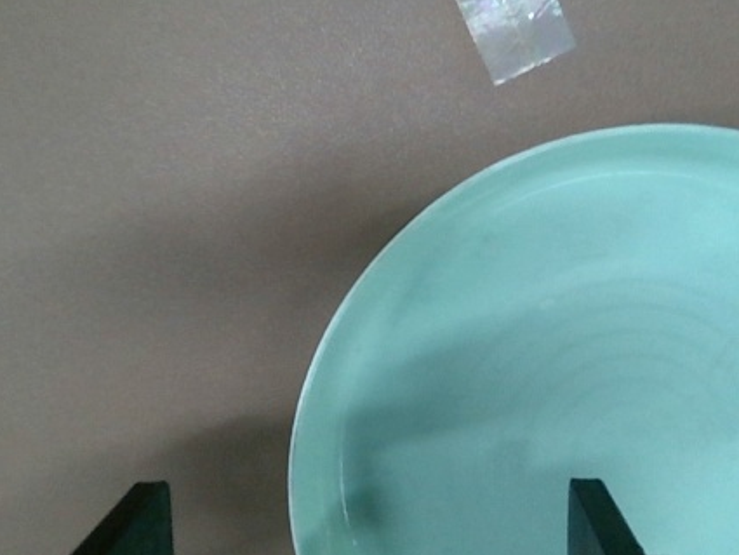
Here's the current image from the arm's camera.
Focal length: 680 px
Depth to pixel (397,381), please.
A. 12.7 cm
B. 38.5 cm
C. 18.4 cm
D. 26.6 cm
C
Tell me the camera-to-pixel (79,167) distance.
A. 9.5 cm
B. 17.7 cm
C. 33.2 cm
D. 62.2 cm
B
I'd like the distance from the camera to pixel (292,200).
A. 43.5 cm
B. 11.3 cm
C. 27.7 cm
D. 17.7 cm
D
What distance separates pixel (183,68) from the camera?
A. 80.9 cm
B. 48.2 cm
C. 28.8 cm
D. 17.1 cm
D
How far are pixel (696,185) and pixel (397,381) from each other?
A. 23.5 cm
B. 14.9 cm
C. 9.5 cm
C
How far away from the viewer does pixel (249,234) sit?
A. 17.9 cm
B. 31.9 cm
A
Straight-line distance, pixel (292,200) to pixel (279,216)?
0.6 cm
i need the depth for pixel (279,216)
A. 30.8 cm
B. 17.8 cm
B
